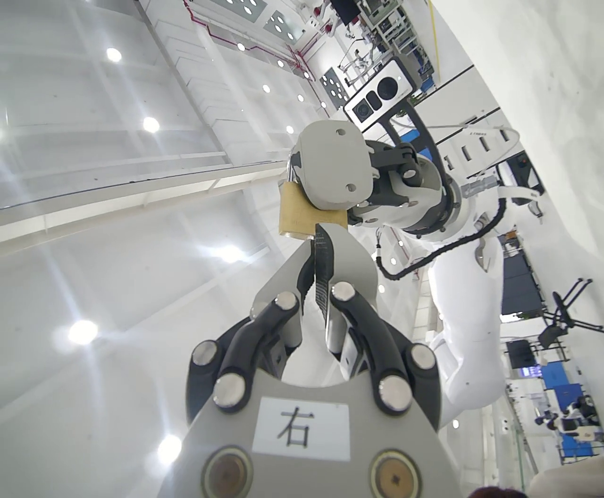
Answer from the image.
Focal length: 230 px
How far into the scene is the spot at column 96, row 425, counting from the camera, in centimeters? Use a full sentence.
Relative to the camera, the spot at column 96, row 425 sits at a depth of 176.4 centimeters.
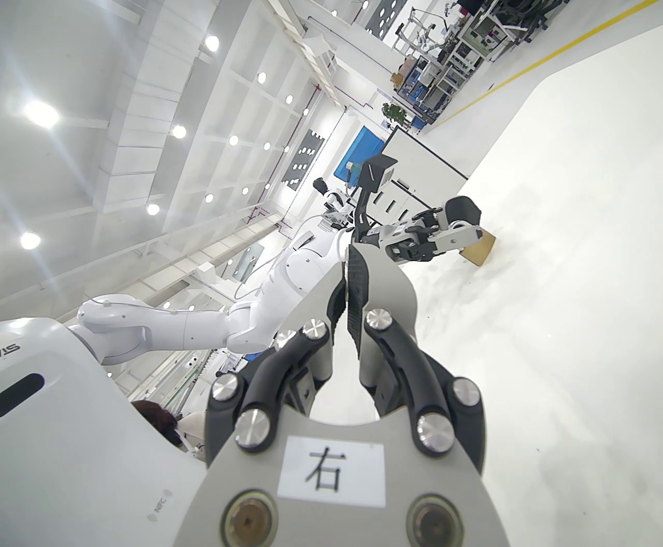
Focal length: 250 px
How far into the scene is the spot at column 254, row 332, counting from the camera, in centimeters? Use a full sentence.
Relative to the camera, the spot at column 254, row 332 sits at a depth of 50.2 centimeters.
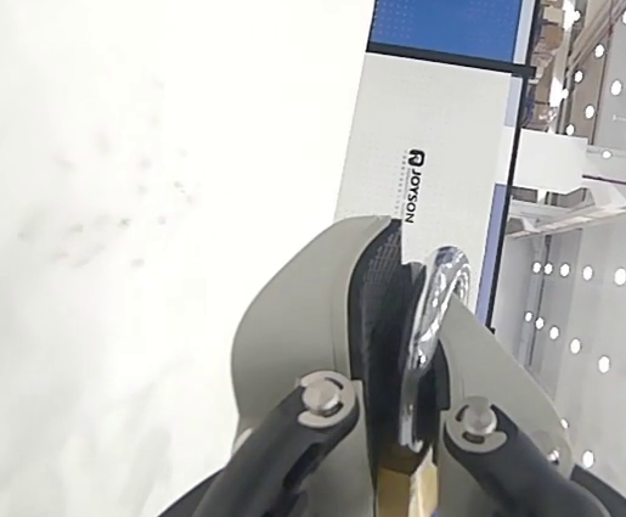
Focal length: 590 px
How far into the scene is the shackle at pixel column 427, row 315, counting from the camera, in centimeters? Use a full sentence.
Relative to the camera, the shackle at pixel column 427, row 315 sits at a depth of 11.4 centimeters.
